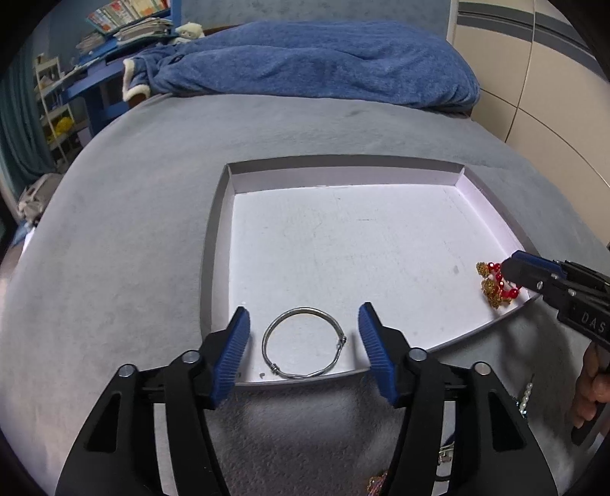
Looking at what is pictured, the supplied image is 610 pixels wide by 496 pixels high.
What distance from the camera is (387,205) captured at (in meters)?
0.227

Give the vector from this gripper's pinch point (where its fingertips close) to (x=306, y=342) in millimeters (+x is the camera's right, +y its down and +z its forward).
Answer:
(1, 20, 4)

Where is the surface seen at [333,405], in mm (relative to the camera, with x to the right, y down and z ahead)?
(16, 86, 111)

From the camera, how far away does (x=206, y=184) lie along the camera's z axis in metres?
0.246

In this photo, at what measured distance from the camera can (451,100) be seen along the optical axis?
1.995 ft

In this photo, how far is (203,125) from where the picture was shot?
392mm

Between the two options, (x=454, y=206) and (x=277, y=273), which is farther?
(x=454, y=206)

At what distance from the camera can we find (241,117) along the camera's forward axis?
423 millimetres

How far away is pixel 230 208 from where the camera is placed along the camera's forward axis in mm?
203

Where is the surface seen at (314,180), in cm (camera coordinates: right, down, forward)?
(0.9, -7.4, 23.3)

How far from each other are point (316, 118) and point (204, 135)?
221 millimetres

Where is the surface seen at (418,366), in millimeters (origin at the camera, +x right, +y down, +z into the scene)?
(39, 39, 67)

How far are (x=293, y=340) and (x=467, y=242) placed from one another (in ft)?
0.648

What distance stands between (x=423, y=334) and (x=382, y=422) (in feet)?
0.217

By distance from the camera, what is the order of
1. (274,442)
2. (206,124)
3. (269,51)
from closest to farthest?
(274,442), (206,124), (269,51)

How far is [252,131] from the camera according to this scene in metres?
0.363

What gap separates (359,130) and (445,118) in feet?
1.633

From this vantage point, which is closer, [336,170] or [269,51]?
[336,170]

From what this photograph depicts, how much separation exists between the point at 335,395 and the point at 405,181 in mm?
236

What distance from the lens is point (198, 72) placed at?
0.563 m

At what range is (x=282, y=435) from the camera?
0.098 metres

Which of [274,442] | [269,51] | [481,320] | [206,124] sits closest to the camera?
[274,442]

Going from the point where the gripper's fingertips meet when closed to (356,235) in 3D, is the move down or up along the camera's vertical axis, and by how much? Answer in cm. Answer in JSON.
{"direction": "up", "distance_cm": 4.9}

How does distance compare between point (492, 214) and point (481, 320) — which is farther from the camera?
point (492, 214)

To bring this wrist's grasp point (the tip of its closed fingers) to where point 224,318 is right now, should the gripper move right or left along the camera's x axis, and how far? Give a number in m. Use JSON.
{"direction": "left", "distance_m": 0.049}

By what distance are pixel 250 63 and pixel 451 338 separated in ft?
2.943

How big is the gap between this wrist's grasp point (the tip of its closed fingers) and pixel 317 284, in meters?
0.036
